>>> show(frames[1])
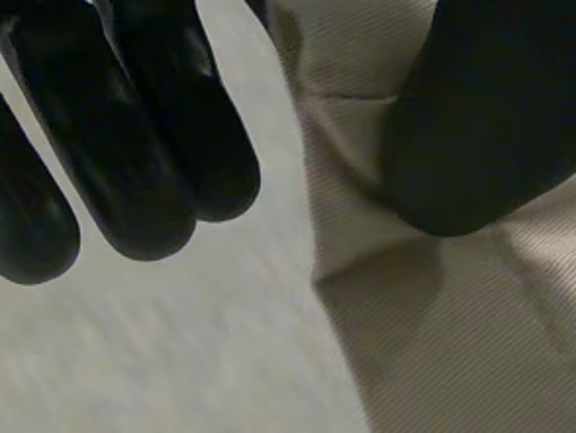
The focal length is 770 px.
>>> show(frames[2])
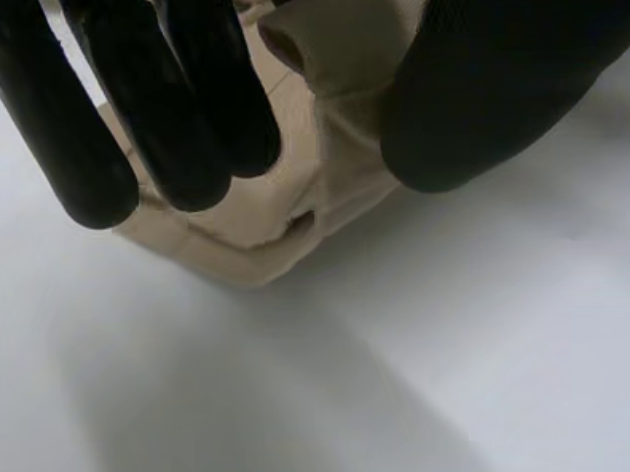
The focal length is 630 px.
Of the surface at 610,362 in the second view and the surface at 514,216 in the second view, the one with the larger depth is the surface at 514,216 in the second view.
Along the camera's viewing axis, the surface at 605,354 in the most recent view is 210 mm out.
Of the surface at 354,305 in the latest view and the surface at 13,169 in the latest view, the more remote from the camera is the surface at 13,169 in the latest view.
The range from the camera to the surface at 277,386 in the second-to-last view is 618 mm.
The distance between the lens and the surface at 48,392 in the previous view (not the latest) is 576 mm.
